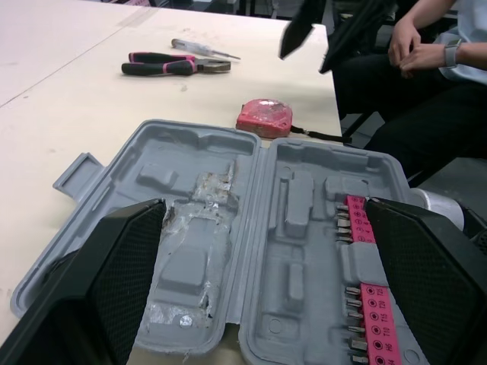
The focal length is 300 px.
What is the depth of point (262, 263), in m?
0.191
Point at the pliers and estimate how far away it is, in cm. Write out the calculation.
Position in the image: (146, 64)
Endpoints: (122, 64), (230, 64)
Size in the image = 230 − 122 = 108 px
Actual size ≈ 15.0 cm
Distance = focal length × actual size / size in the image = 300 × 15.0 / 108 = 41.7 cm
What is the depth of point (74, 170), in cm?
22.2
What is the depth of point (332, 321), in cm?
17.7
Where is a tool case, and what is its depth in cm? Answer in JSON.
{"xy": [253, 255], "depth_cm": 19.7}
